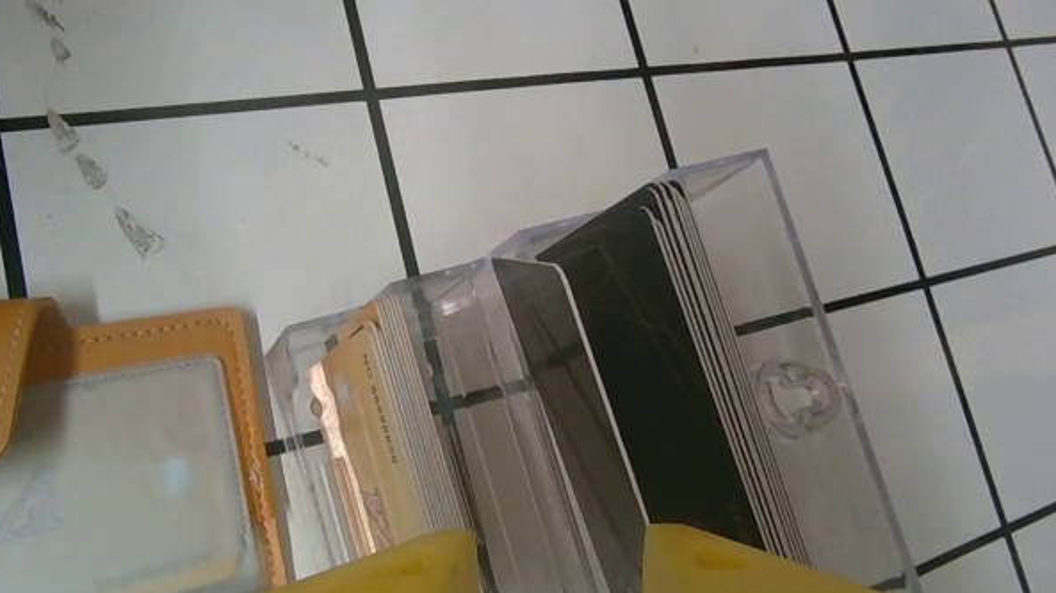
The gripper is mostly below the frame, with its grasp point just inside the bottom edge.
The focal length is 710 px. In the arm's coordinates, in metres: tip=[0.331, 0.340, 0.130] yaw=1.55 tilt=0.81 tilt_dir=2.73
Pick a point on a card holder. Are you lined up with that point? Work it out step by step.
Card holder: at (127, 508)
Where the gripper would land if lowered straight down: (412, 534)
Offset right in the image ≈ -0.070 m
Offset up in the image ≈ 0.008 m
Image right, in the arm's axes = (cos(yaw), sin(yaw)) = (cos(1.55), sin(1.55)) = (0.021, 1.000)
Image up, in the arm's axes = (-sin(yaw), cos(yaw)) = (-1.000, 0.021)
Move = offset right × image right + offset up × image up = -0.070 × (0.021, 1.000) + 0.008 × (-1.000, 0.021) = (-0.009, -0.070) m
New position = tip + move = (0.331, 0.340) + (-0.009, -0.070) = (0.322, 0.270) m
Length of the move = √((-0.009)² + (-0.070)²) = 0.071 m
Lined up (within 0.02 m)? 0.071 ≥ 0.02, so no
